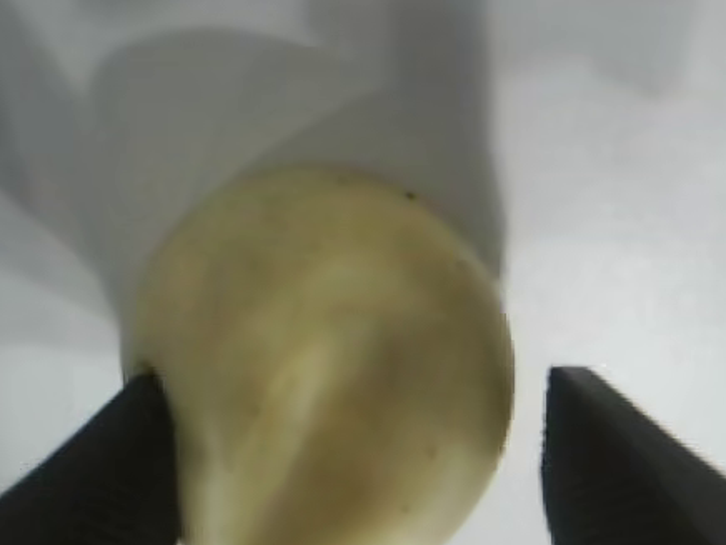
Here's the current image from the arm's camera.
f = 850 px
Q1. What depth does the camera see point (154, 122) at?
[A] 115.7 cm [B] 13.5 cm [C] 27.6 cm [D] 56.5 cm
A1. B

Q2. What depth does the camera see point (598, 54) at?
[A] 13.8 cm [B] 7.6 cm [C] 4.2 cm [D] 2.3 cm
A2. A

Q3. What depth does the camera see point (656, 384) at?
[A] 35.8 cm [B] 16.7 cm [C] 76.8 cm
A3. B

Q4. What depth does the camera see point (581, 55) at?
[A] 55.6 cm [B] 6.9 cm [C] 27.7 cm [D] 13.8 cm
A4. D

